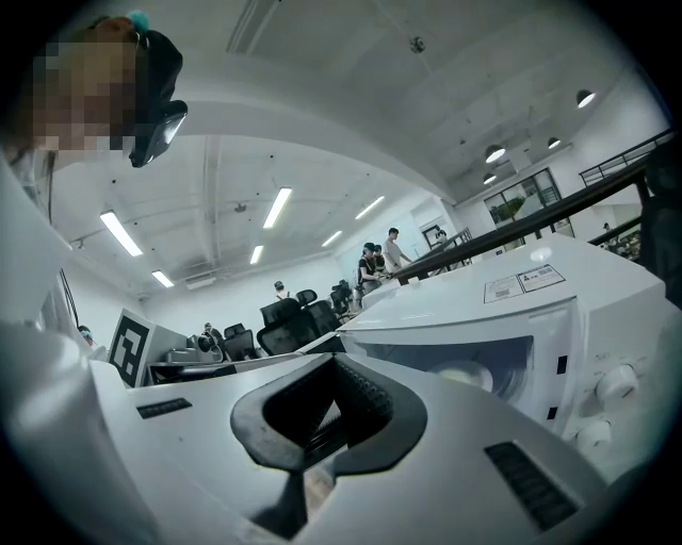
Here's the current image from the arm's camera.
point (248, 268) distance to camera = 469 centimeters
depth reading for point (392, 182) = 428 centimeters
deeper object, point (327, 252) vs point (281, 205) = point (327, 252)
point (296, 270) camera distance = 505 centimeters
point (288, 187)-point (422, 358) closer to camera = point (422, 358)
